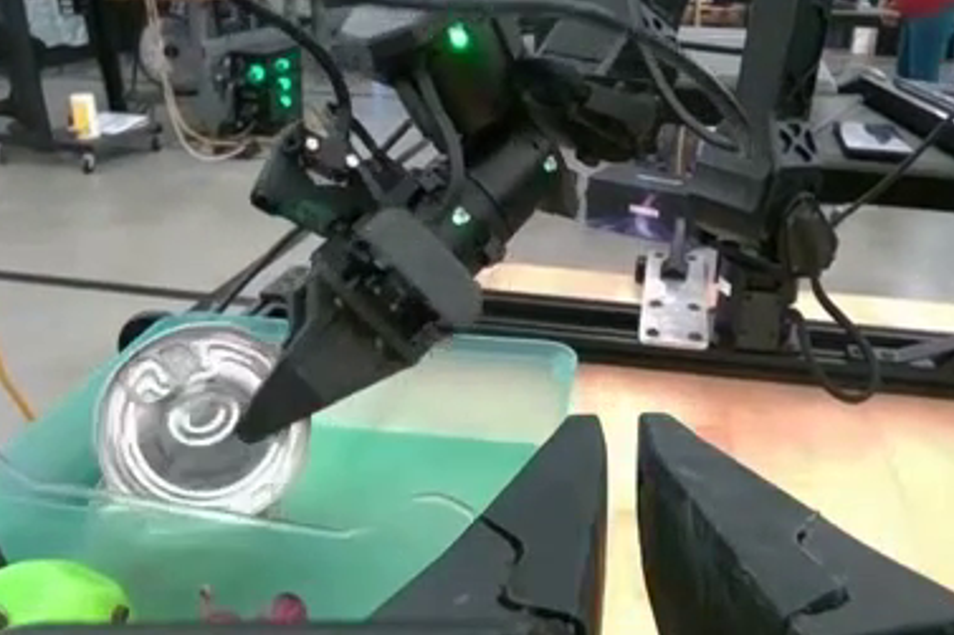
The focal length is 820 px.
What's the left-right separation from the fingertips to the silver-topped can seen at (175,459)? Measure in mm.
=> 175 mm left
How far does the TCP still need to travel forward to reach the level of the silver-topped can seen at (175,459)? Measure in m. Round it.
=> 0.22 m
